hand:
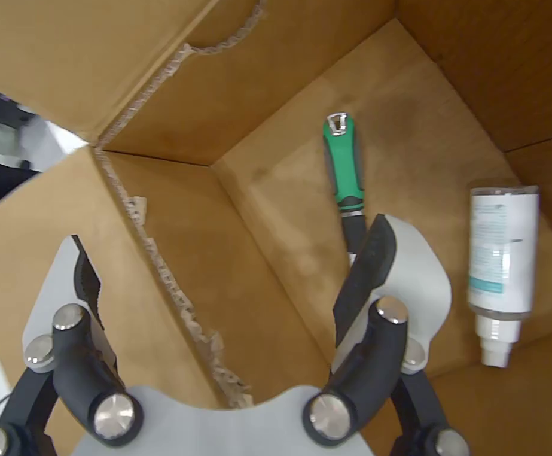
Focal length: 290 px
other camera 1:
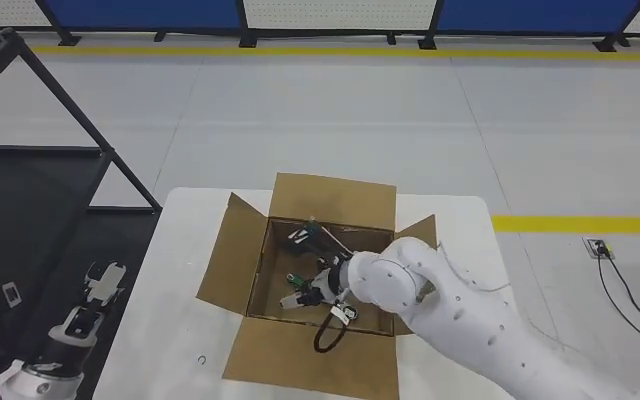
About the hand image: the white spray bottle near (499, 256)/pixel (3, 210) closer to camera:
Pixel (3, 210).
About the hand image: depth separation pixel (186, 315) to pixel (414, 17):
49 mm.
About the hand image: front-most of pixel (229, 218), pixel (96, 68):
Pixel (96, 68).
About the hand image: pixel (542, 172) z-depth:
203 mm.
